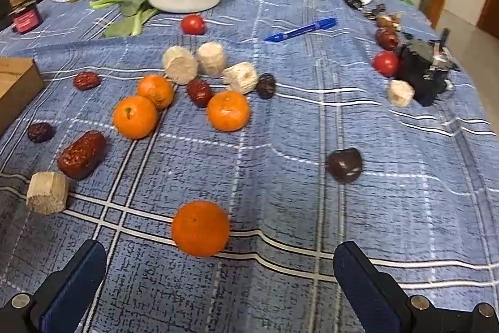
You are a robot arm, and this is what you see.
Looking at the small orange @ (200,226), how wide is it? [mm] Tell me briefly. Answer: roughly 33 millimeters
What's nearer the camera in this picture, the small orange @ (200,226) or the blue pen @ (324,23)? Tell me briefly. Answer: The small orange is nearer the lens.
